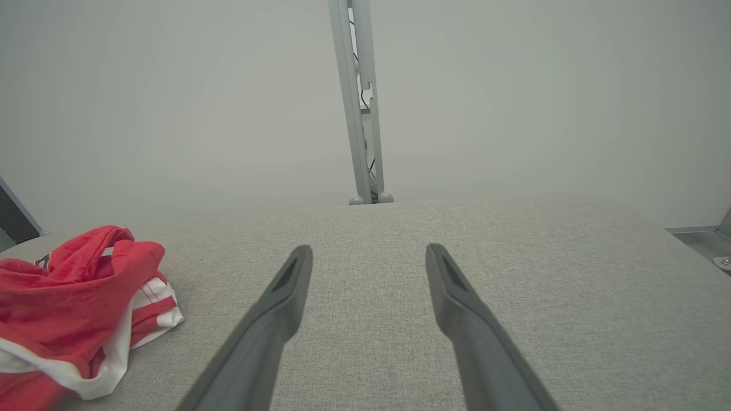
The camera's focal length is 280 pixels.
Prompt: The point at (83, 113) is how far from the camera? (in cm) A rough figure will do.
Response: 63

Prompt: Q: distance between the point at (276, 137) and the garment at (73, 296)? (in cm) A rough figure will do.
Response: 54

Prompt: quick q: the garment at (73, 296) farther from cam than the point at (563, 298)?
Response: No

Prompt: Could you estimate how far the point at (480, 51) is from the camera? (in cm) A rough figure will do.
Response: 55

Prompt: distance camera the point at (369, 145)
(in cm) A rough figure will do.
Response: 67

